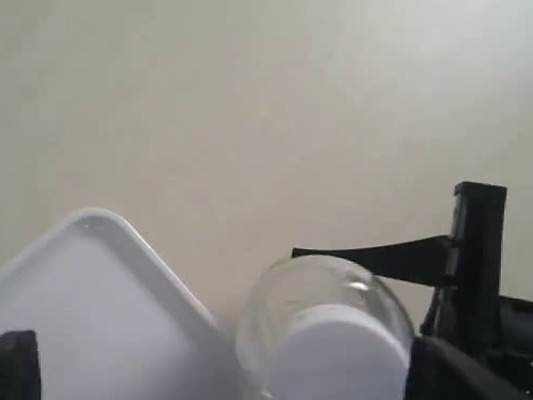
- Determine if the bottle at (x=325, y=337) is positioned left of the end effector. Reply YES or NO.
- NO
